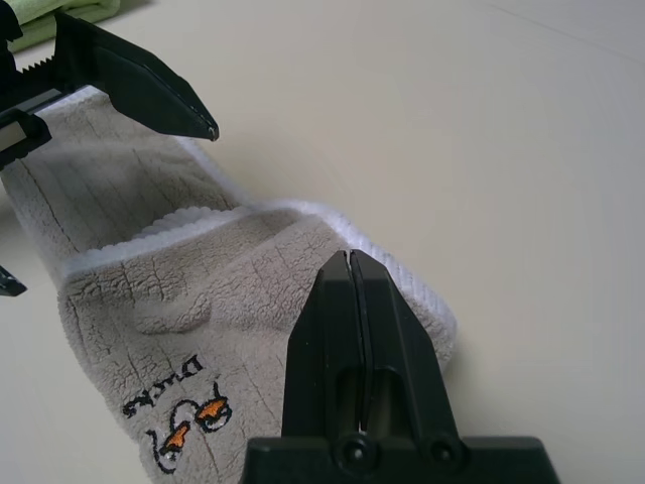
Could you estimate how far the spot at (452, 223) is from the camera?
about 211 millimeters
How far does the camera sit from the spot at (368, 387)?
about 85 millimeters
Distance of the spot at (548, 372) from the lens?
about 172 millimeters
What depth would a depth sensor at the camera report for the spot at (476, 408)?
about 167 millimeters
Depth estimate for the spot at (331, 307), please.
about 97 millimeters
